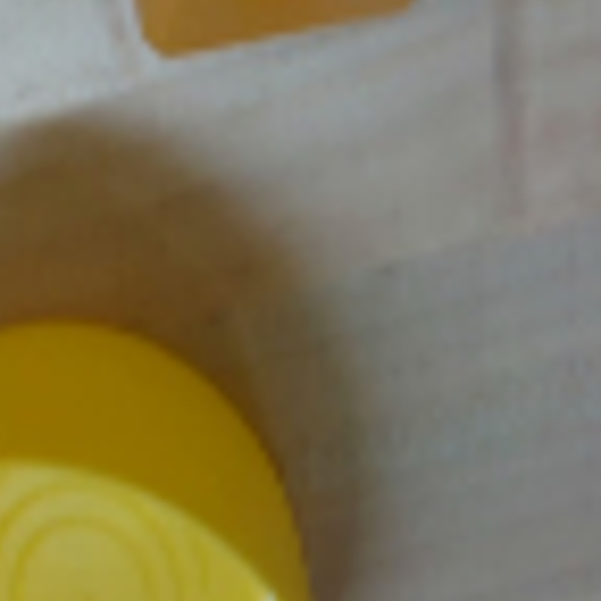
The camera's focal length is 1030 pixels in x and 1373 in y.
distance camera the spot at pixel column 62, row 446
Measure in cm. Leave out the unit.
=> 15.4
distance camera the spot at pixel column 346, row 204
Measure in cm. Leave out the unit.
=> 18.2
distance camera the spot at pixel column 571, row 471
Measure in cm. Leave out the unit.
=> 20.7
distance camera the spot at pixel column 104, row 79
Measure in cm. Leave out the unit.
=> 17.1
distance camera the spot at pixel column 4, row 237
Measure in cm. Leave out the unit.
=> 18.2
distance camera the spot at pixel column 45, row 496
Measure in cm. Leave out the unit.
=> 20.3
